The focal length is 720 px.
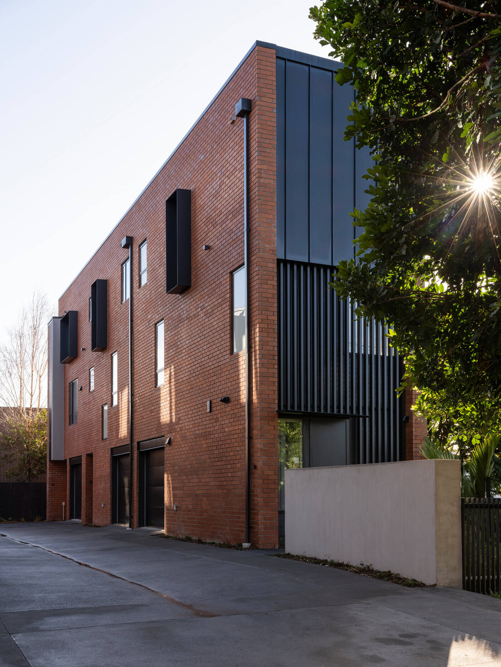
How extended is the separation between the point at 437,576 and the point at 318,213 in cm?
848

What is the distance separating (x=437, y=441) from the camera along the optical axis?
11102mm

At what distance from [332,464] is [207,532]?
127 inches

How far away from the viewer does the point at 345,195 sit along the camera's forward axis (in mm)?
15531

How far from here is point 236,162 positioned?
50.2 ft

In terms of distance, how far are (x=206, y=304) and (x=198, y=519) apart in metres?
4.97

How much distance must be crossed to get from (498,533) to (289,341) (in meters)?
6.28

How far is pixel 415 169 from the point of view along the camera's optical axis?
7594mm

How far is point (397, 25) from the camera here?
6879 millimetres

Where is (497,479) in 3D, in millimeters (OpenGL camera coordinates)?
(5781, -3407, -16719)

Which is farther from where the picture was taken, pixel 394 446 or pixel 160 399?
pixel 160 399

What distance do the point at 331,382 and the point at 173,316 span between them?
18.3 ft

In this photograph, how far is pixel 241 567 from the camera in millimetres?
10859

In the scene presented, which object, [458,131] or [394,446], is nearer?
[458,131]

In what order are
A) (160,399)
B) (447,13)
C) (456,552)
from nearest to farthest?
(447,13), (456,552), (160,399)

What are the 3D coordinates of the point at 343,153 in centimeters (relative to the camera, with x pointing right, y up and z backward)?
(202, 392, -1562)

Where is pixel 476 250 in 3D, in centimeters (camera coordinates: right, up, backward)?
(217, 80, -686)

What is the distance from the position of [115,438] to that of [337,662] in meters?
19.0

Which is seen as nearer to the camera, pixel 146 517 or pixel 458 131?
pixel 458 131

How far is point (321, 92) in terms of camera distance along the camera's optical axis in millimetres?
15398

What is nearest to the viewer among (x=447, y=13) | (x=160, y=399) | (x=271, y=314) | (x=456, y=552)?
(x=447, y=13)

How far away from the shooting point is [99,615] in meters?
7.43

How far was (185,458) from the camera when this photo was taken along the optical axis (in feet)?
57.6
